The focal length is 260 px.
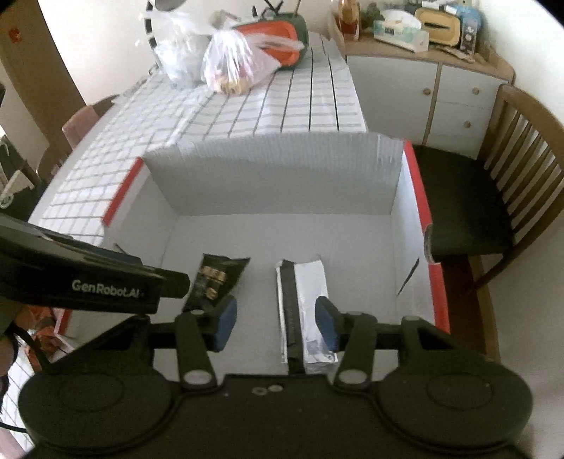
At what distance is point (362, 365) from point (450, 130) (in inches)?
37.49

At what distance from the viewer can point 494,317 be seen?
2.385 feet

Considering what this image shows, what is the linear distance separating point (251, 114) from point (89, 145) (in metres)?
0.497

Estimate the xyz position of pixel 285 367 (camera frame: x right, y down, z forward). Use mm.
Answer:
(7, 113, 217)

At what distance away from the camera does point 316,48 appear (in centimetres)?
65.1

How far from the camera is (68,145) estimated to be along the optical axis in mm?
717

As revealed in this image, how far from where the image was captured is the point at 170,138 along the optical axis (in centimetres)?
45.8

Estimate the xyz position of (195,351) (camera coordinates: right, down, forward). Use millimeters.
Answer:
(-23, 31, 67)

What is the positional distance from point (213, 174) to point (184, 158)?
0.037 m

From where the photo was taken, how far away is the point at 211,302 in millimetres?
231

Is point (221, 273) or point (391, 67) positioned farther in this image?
point (391, 67)

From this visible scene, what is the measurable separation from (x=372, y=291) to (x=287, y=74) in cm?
55.3

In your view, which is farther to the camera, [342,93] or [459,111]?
[459,111]

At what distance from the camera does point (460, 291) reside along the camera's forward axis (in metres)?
0.873

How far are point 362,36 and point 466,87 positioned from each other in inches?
14.55

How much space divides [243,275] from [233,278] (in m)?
0.030

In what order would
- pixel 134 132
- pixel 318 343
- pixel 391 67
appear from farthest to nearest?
pixel 391 67 > pixel 134 132 > pixel 318 343

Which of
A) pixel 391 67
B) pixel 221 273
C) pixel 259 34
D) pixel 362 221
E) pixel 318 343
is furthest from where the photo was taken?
pixel 391 67

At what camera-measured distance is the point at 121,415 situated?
38 millimetres

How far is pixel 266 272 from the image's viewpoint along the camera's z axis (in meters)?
0.273

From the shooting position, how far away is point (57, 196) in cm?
46.0

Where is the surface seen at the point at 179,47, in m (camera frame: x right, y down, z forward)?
(-0.259, -0.510, 0.520)

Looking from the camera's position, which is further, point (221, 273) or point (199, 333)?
point (221, 273)
